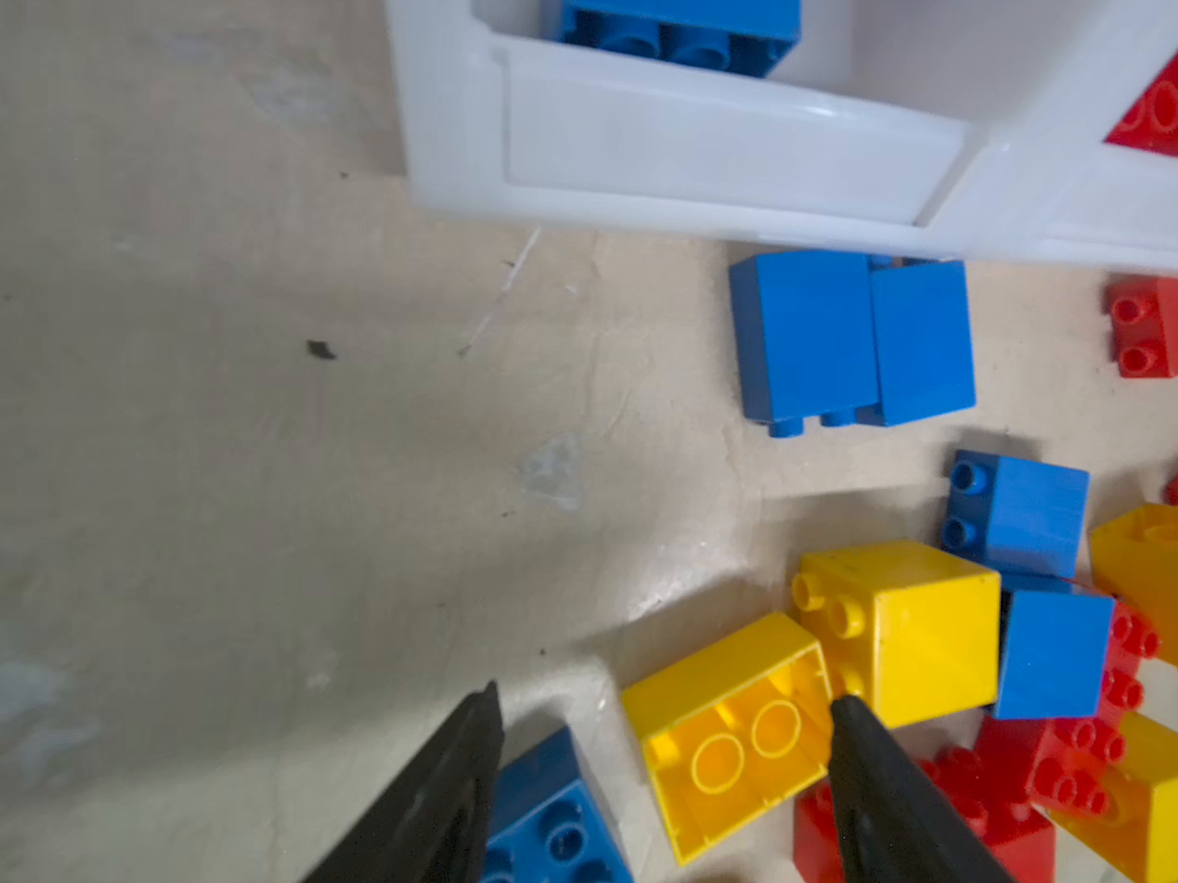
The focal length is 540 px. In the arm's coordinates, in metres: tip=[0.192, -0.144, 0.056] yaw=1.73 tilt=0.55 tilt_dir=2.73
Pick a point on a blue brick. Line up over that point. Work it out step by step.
Blue brick: pixel (550, 831)
Where the gripper would land: (607, 633)
Error right in the image ~ -0.017 m
Error up in the image ~ -0.029 m
Image right, in the arm's axes = (cos(yaw), sin(yaw)) = (cos(1.73), sin(1.73)) = (-0.159, 0.987)
Image up, in the arm's axes = (-sin(yaw), cos(yaw)) = (-0.987, -0.159)
Move = error right * image right + error up * image up = -0.017 * (-0.159, 0.987) + (-0.029) * (-0.987, -0.159) = (0.031, -0.012) m
Goal = tip + move = (0.192, -0.144) + (0.031, -0.012) = (0.223, -0.156) m
Length of the move = sqrt(0.031**2 + (-0.012)**2) = 0.033 m
Lined up to begin with (within 0.02 m)? 0.033 >= 0.02, so no
